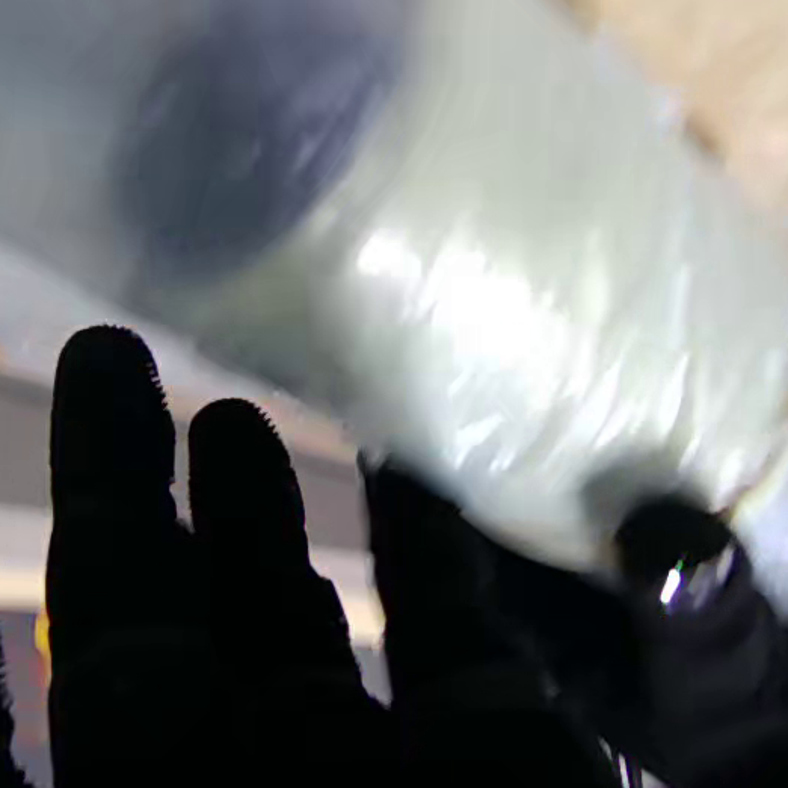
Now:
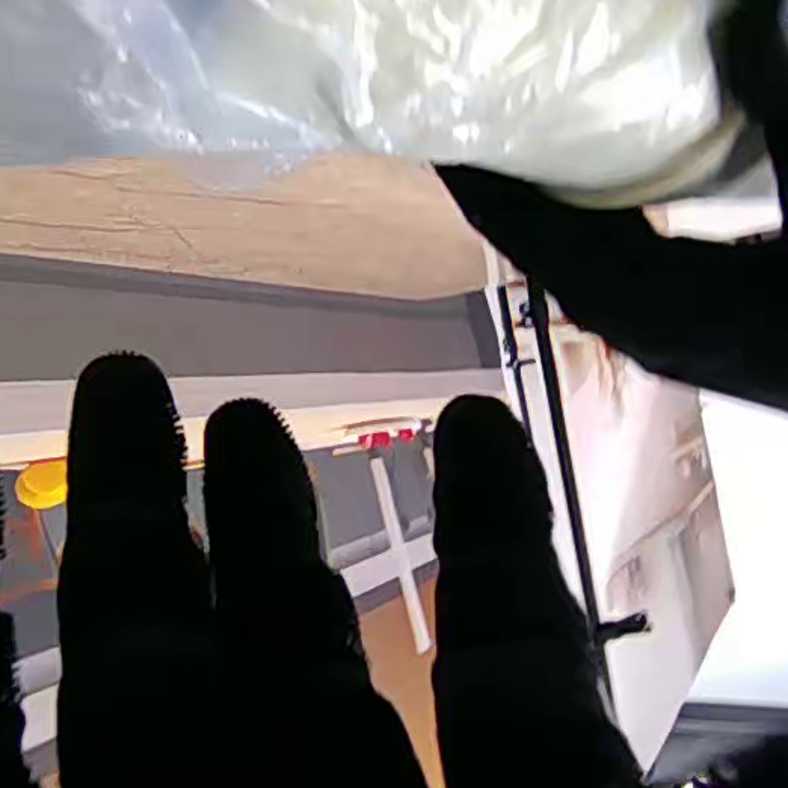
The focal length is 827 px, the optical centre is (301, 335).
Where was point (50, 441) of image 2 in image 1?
hidden
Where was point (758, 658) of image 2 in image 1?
out of view
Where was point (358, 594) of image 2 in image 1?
out of view
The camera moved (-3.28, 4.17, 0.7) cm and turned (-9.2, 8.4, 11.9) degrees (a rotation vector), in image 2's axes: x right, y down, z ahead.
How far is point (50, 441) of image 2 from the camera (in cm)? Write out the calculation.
Match in image 1: hidden, so can't triangulate
Estimated depth ≈ 50.6 cm
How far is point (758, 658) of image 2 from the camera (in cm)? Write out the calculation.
Match in image 1: out of view, so can't triangulate
Estimated depth ≈ 340.3 cm
